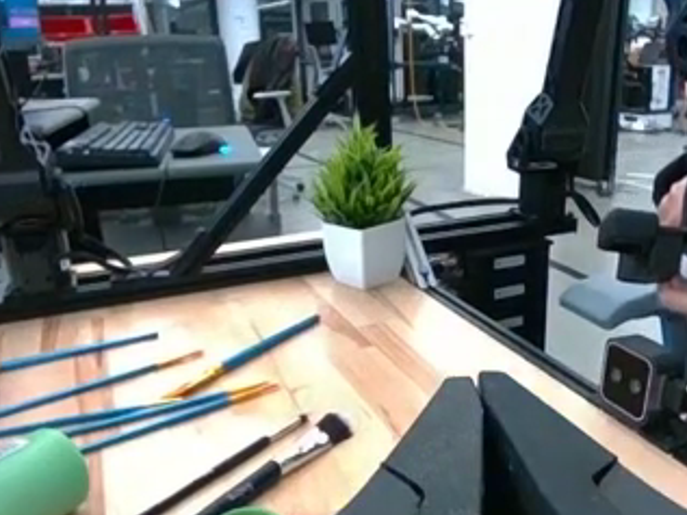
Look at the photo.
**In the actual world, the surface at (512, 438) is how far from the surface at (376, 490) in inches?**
Approximately 0.8 inches

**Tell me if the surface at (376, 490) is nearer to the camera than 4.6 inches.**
Yes

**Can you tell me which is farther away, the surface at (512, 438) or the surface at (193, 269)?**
The surface at (193, 269)

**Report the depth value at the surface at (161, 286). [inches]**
Approximately 29.7 inches

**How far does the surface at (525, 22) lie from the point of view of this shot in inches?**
Approximately 126.0 inches

